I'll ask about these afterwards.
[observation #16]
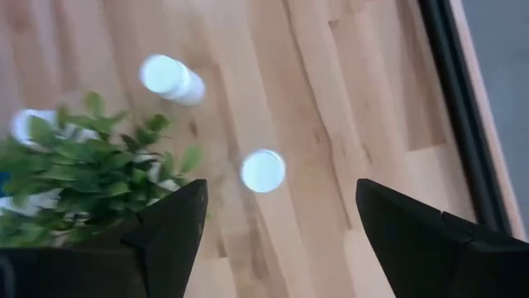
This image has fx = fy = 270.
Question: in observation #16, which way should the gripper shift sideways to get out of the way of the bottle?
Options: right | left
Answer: right

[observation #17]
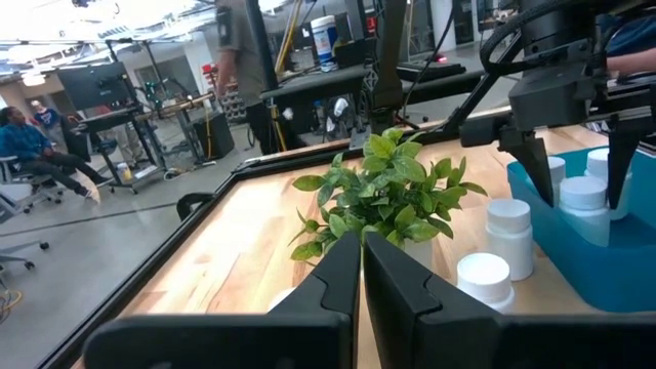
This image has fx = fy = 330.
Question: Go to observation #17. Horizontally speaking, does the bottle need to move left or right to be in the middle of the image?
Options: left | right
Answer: left

